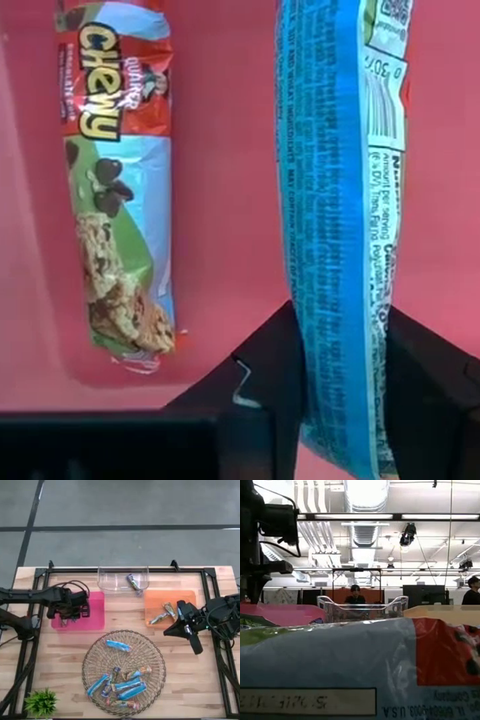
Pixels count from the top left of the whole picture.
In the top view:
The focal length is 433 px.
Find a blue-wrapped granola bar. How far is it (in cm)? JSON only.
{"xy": [337, 228], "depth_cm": 8.1}
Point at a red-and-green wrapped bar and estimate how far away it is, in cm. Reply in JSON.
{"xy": [117, 187], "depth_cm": 12.8}
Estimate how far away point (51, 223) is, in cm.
15.2
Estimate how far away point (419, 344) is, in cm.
7.9
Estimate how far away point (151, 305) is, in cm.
14.2
